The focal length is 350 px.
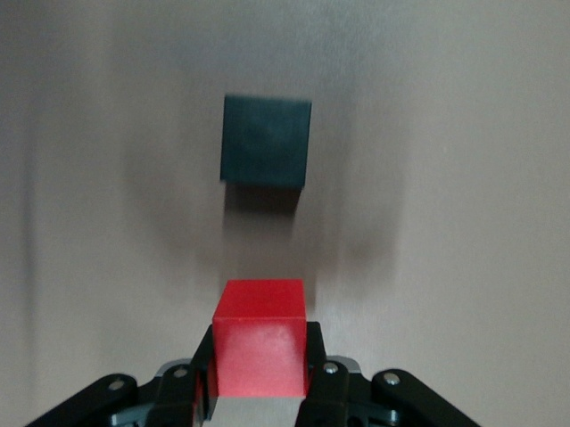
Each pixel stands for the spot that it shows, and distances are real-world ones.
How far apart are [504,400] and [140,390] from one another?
0.588ft

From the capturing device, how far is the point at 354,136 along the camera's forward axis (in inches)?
6.73

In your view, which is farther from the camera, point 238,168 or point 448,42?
point 448,42

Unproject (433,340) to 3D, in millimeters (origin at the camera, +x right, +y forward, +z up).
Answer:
(77, 176, -66)

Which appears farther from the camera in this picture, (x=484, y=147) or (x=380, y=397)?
(x=484, y=147)

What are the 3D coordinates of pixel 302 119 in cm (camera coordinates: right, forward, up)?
(0.7, 14.3, 3.9)

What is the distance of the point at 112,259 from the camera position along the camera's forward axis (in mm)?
178

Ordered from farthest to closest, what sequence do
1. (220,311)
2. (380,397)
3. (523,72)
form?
(523,72) > (220,311) > (380,397)

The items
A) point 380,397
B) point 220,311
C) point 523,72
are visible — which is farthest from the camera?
point 523,72

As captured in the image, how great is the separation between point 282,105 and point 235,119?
2.0 cm

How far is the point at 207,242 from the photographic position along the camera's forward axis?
17.5cm

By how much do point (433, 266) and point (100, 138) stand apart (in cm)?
17.9

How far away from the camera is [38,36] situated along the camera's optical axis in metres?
0.170

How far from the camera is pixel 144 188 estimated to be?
0.568 feet

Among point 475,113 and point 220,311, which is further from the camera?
point 475,113

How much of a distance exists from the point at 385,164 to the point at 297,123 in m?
0.055

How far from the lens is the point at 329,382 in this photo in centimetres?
10.7

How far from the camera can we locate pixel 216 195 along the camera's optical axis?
0.567 ft

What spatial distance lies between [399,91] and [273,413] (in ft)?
0.589

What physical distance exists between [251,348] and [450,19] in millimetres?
177

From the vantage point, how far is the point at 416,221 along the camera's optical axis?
0.561ft

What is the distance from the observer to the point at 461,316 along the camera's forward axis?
0.174m

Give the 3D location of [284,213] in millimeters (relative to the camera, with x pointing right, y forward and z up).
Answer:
(0, 174, 0)
